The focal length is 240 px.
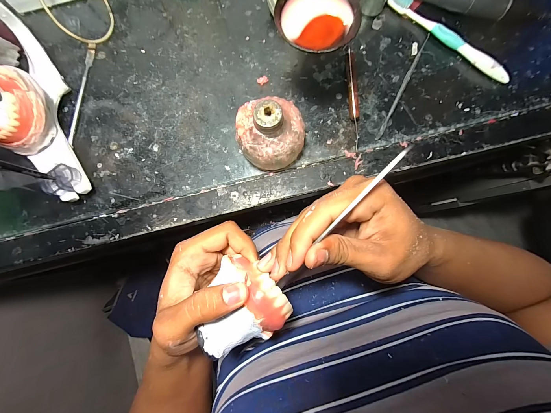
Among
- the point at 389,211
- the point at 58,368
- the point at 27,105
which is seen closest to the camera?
the point at 389,211

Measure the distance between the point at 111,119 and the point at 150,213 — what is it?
0.13 meters

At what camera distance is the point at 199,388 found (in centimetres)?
28.3

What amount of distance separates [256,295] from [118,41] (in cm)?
37.1

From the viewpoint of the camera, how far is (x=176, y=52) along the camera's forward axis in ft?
1.03

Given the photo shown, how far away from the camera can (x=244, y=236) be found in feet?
0.70

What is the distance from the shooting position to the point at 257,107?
0.748ft

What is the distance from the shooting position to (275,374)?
0.22 metres

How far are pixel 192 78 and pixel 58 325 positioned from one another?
2.762ft

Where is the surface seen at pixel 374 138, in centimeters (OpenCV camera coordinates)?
(12.3, -8.5, 29.3)

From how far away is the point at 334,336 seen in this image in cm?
23.1

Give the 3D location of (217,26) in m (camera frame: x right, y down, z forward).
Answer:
(-0.077, -0.241, 0.315)

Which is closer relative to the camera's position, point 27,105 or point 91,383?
point 27,105

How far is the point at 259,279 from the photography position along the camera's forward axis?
187mm

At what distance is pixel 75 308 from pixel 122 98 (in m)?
0.77

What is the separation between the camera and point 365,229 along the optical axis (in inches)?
7.31

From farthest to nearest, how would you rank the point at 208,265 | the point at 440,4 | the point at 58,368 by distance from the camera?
the point at 58,368 > the point at 440,4 > the point at 208,265

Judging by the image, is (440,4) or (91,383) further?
(91,383)

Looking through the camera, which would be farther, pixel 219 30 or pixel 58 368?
pixel 58 368

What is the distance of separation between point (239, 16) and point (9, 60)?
0.977 ft

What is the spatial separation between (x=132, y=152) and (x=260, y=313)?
252mm

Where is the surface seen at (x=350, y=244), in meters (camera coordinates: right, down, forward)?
(0.056, 0.029, 0.178)

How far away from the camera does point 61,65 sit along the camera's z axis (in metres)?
0.31
